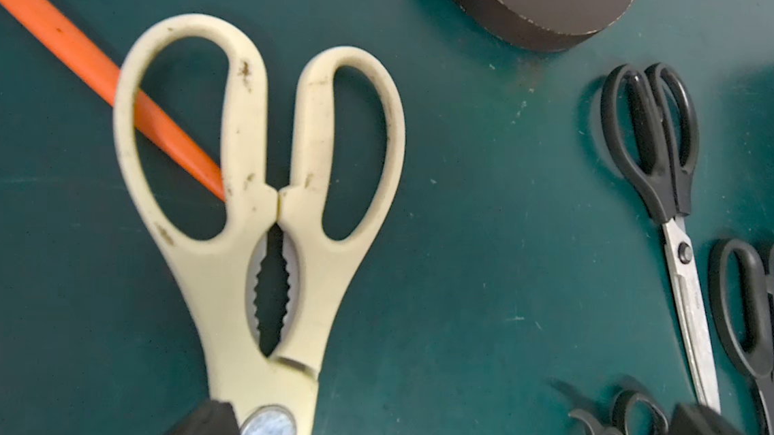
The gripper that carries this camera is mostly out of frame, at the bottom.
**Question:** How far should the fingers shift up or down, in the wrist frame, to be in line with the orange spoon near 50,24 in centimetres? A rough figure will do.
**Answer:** up 7 cm

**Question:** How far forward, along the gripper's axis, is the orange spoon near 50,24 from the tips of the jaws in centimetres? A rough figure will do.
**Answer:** about 6 cm

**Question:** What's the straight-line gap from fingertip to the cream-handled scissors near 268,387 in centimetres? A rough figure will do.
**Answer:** about 6 cm

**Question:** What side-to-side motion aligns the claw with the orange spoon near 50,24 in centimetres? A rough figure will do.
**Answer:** left 11 cm

